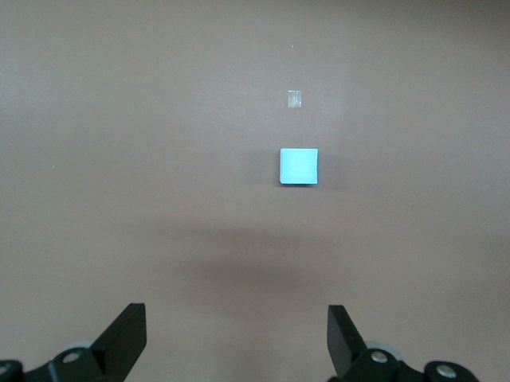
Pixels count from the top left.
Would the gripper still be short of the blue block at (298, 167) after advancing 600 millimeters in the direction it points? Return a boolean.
false
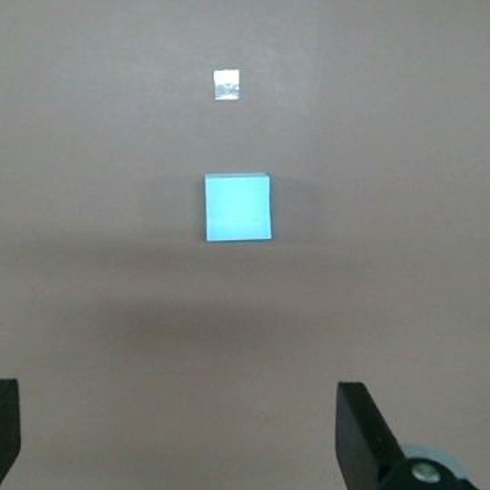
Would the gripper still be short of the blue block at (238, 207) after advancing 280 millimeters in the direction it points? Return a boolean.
true
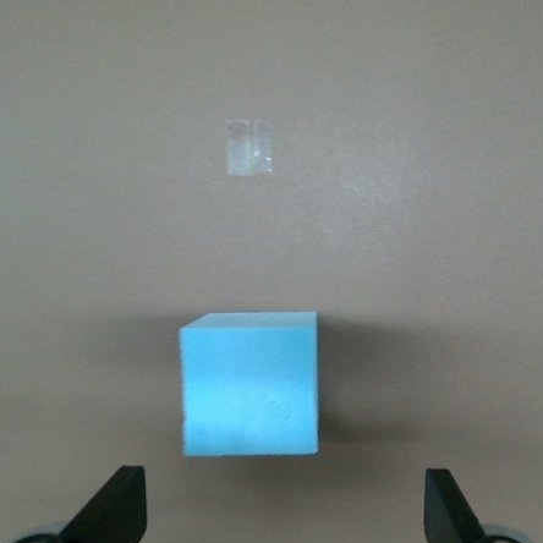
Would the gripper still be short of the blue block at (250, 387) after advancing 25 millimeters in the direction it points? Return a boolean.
true
